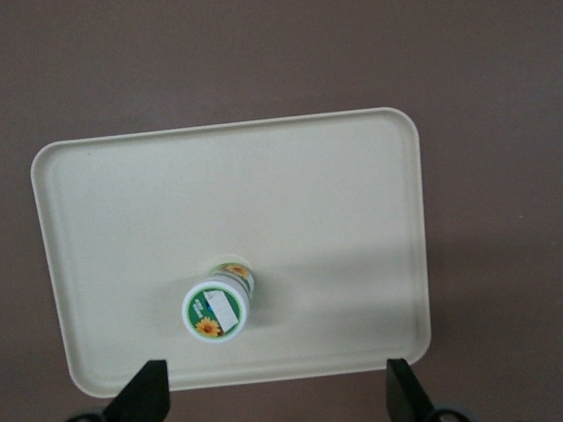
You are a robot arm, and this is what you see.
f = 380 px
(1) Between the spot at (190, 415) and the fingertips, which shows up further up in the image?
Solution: The fingertips.
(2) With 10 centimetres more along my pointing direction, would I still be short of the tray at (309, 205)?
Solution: Yes.
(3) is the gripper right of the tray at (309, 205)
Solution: No.
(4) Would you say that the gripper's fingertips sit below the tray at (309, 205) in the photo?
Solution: Yes.
